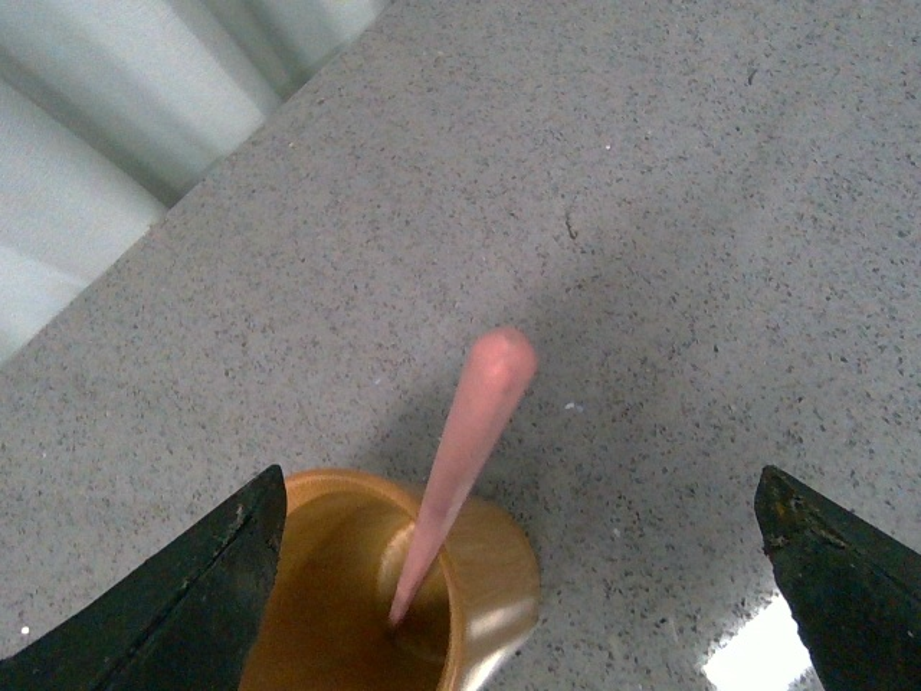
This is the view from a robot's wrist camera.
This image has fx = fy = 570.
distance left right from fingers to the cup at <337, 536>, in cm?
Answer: About 5.4 cm left, I think.
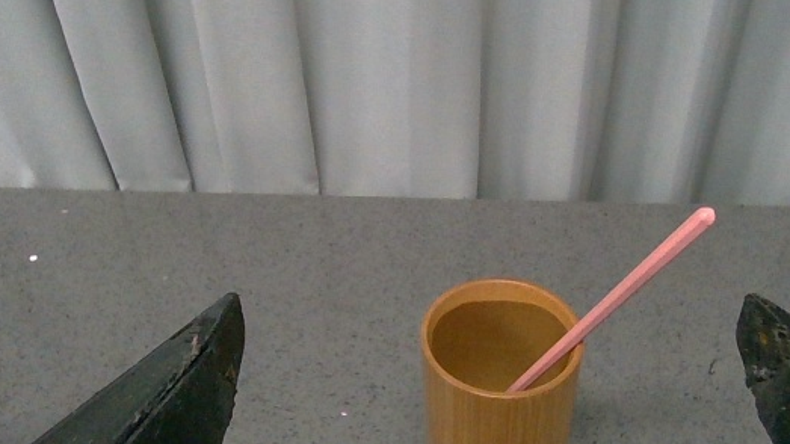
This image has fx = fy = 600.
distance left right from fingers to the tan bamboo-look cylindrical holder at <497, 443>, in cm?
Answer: About 2.5 cm right, I think.
